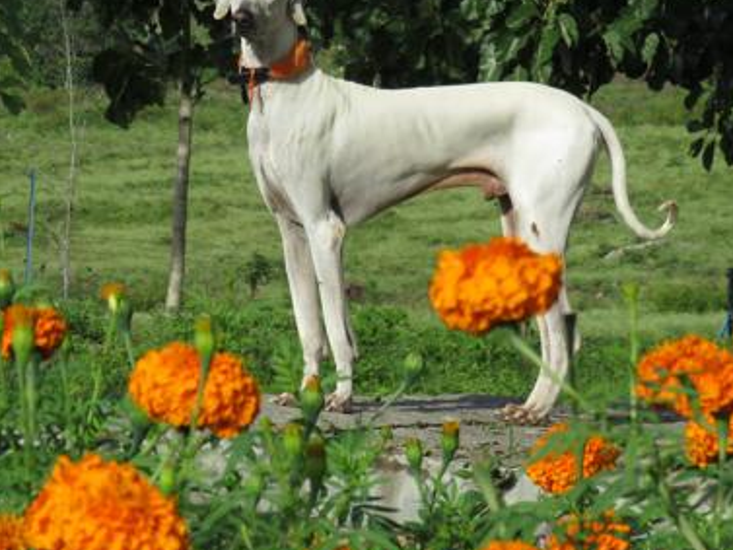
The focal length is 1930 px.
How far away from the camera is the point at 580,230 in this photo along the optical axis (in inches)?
1057

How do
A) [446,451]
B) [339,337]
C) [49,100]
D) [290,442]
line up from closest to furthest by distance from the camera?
[290,442] → [446,451] → [339,337] → [49,100]

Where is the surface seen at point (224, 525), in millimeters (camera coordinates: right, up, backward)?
(-210, -371, -2840)

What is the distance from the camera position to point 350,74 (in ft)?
40.0

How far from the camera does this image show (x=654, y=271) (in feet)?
79.3

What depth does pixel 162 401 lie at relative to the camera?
266 cm

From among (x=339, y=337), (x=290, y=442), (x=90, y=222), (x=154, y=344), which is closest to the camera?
(x=290, y=442)

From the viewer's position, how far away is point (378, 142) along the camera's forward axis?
296 inches

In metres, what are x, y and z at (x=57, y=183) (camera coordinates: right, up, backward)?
(-5.09, 1.51, -31.69)

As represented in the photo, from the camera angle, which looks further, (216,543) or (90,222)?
(90,222)

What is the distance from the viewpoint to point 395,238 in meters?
27.2

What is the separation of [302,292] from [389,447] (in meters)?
1.05

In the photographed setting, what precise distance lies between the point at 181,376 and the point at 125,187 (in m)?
29.1

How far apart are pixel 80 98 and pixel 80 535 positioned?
35.6 meters

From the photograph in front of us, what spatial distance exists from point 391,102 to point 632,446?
5120 millimetres

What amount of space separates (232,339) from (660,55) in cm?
306

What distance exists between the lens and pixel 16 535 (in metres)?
2.69

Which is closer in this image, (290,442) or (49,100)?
(290,442)

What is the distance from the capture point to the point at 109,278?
22033 millimetres

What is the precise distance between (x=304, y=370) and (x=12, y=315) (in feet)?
15.6

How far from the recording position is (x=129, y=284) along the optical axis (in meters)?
21.3

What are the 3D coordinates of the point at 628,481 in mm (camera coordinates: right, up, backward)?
(361, -283, -2653)

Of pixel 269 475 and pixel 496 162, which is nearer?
pixel 269 475
